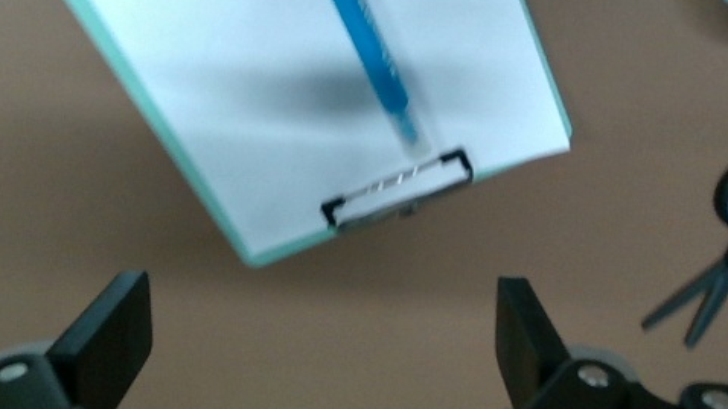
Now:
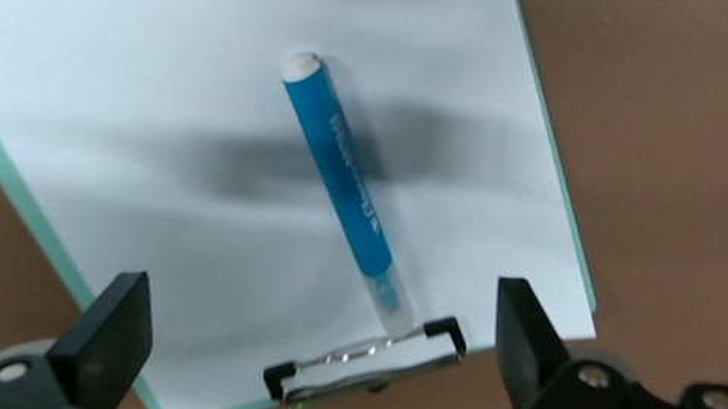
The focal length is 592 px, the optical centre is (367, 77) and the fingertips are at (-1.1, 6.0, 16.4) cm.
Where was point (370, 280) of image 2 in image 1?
[393, 118]
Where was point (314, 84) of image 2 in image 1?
out of view
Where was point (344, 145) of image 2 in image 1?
[365, 7]
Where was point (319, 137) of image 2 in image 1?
[345, 2]
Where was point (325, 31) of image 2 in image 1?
out of view
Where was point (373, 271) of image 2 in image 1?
[395, 109]
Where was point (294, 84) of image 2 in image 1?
out of view
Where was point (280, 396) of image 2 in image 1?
[334, 225]
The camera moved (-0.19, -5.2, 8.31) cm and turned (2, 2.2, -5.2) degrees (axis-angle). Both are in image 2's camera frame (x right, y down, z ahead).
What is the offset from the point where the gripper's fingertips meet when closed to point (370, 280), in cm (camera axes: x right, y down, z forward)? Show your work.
Match in image 1: (393, 118)
Lens distortion: small
Corrected for the turn = (393, 118) rotated by (-2, -2.2, 5.2) degrees = (366, 140)
Shift in y = 140 − 280 = -140 px
Pixels from centre = 140 − 77 = 63 px
Depth = (focal length × move down − pixels from centre × move ahead) ÷ shift = (592 × (-5.2) − 63 × 8.31) ÷ (-140) = (-3078.4 − 523.53) ÷ (-140) = -3601.93 ÷ (-140) = 25.7 cm
Right of the camera = (x − centre x) × depth ÷ focal length = (370 − 367) × 25.7 ÷ 592 = 0.1 cm
Down from the camera = (y − centre y) × depth ÷ focal length = (280 − 77) × 25.7 ÷ 592 = 8.8 cm
Offset = (right, down, depth) − fingertips = (0.1, 8.8, 25.7) − (-1.1, 6.0, 16.4) = (1.2, 2.8, 9.3) cm
If I closed now, would that point be between the fingertips? no
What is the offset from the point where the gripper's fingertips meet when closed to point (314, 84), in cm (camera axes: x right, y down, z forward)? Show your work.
Match in image 1: out of view, so can't triangulate
Estimated depth ≈ 21.7 cm
Right of the camera = (x − centre x) × depth ÷ focal length = (314 − 367) × 21.7 ÷ 592 = -1.9 cm
Down from the camera = (y − centre y) × depth ÷ focal length = (84 − 77) × 21.7 ÷ 592 = 0.3 cm
Offset = (right, down, depth) − fingertips = (-1.9, 0.3, 21.7) − (-1.1, 6.0, 16.4) = (-0.8, -5.7, 5.3) cm
If I closed now, would that point be between the fingertips? no
